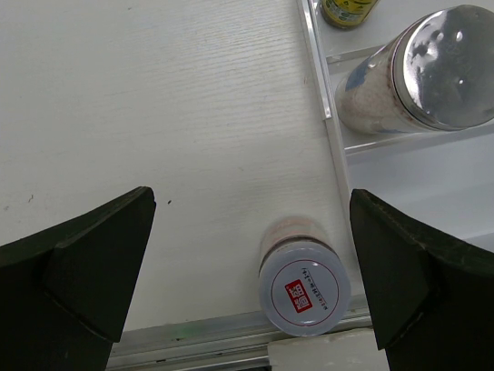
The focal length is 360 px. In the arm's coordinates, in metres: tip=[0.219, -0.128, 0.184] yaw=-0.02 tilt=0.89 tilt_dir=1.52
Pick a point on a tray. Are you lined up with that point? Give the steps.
Tray: pixel (482, 184)
Going straight down, the gripper lands at: (253, 174)
Offset right in the image ≈ 0.205 m
Offset up in the image ≈ -0.009 m
Image right, in the arm's axes = (cos(yaw), sin(yaw)) = (cos(-0.02), sin(-0.02)) = (1.000, -0.020)
Image up, in the arm's axes = (-sin(yaw), cos(yaw)) = (0.020, 1.000)
Move = offset right × image right + offset up × image up = 0.205 × (1.000, -0.020) + (-0.009) × (0.020, 1.000) = (0.205, -0.013) m
Goal = tip + move = (0.219, -0.128) + (0.205, -0.013) = (0.424, -0.141) m
Distance to move = √(0.205² + (-0.013)²) = 0.205 m
Lined up (within 0.02 m)? 0.205 ≥ 0.02, so no
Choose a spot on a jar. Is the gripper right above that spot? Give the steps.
Jar: pixel (448, 75)
Going straight down, the gripper lands at: (253, 174)
Offset right in the image ≈ 0.091 m
Offset up in the image ≈ 0.054 m
Image right, in the arm's axes = (cos(yaw), sin(yaw)) = (cos(-0.02), sin(-0.02)) = (1.000, -0.020)
Image up, in the arm's axes = (-sin(yaw), cos(yaw)) = (0.020, 1.000)
Move = offset right × image right + offset up × image up = 0.091 × (1.000, -0.020) + 0.054 × (0.020, 1.000) = (0.092, 0.052) m
Goal = tip + move = (0.219, -0.128) + (0.092, 0.052) = (0.311, -0.076) m
Distance to move = √(0.092² + 0.052²) = 0.106 m
Lined up (within 0.02 m)? 0.106 ≥ 0.02, so no
